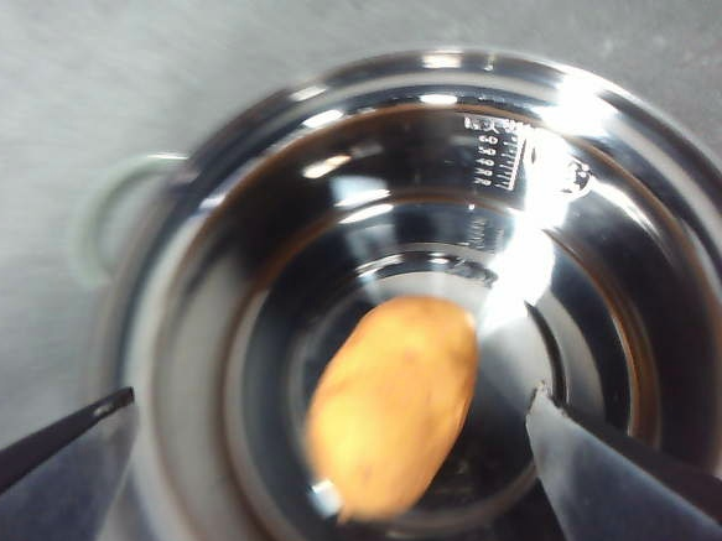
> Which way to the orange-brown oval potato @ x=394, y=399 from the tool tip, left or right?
Confirmed: right.
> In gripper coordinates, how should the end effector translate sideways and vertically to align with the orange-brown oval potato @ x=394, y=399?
Go 22 millimetres right and 38 millimetres down.
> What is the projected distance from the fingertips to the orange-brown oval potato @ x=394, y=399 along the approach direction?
I'd say 63 millimetres.
